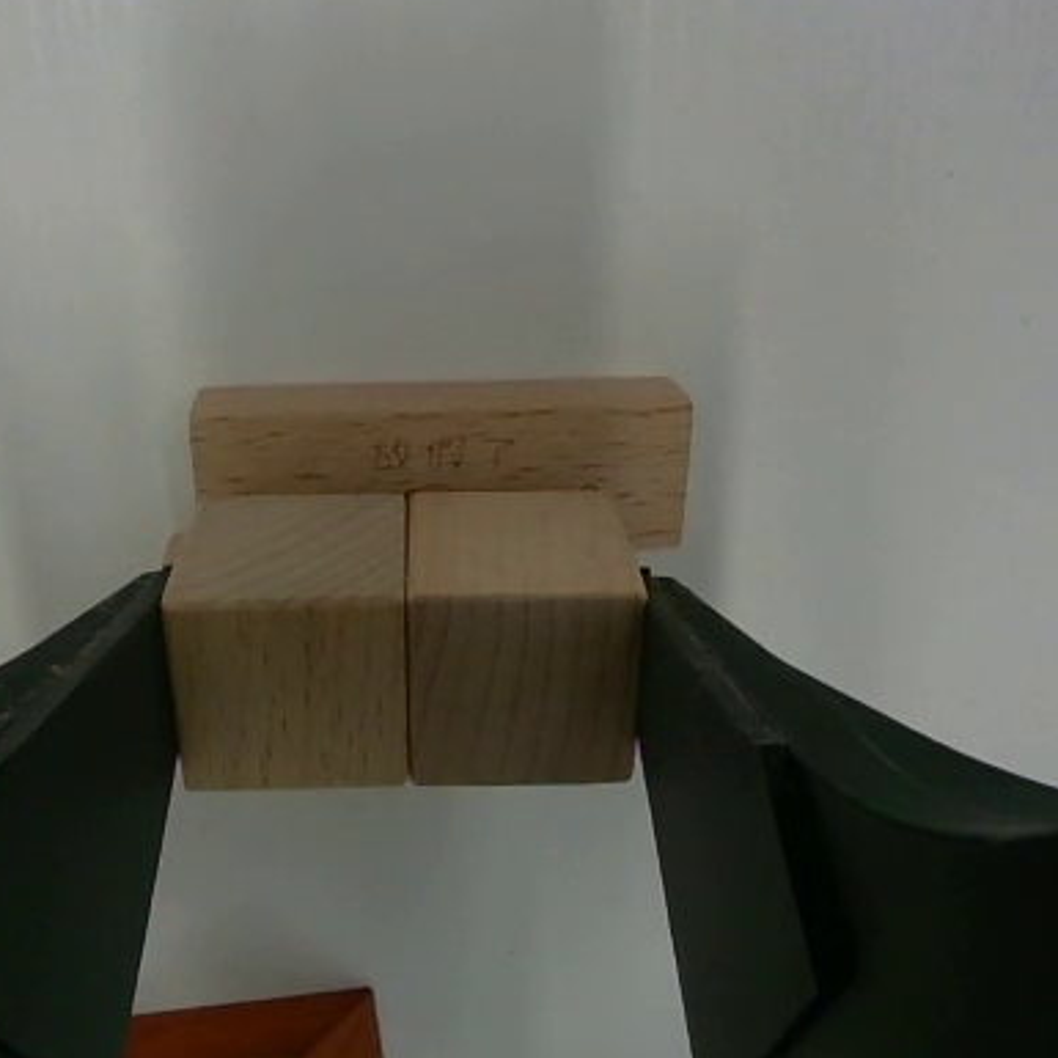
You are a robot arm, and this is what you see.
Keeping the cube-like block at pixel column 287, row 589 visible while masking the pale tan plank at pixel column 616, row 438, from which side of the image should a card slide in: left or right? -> right
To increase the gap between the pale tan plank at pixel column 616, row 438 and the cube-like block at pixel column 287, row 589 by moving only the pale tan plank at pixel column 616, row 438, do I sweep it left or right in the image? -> right
